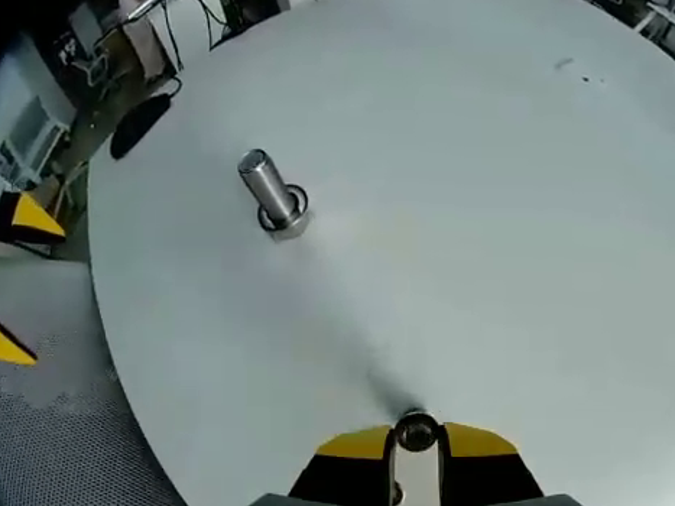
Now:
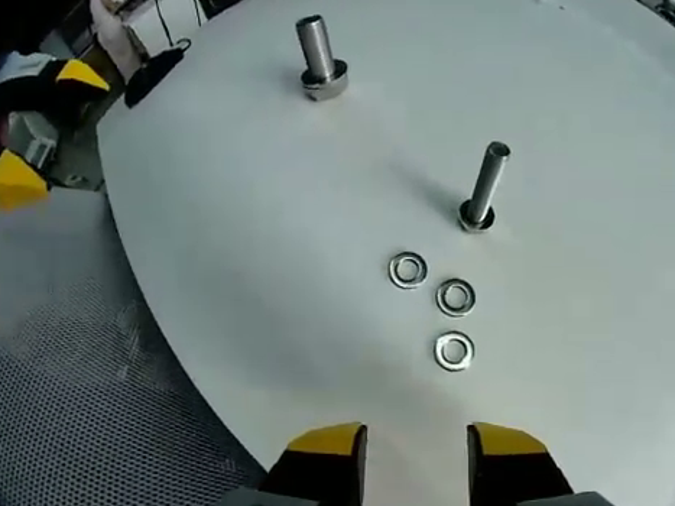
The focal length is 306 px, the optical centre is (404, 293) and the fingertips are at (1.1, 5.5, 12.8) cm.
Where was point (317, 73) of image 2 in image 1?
[273, 215]
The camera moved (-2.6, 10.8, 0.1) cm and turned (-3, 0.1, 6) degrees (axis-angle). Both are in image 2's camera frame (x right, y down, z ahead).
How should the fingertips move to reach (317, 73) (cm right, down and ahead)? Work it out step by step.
In image 1: (273, 215)
Lens distortion: too large to triangulate
Depth by eye ≈ 17.0 cm
Right of the camera ≈ -6.2 cm
Down from the camera ≈ -15.7 cm
Offset = (right, down, depth) - fingertips = (-6.2, -15.7, 17.0) - (1.1, 5.5, 12.8) = (-7.3, -21.2, 4.2) cm
Is that point where the fingertips would close? no
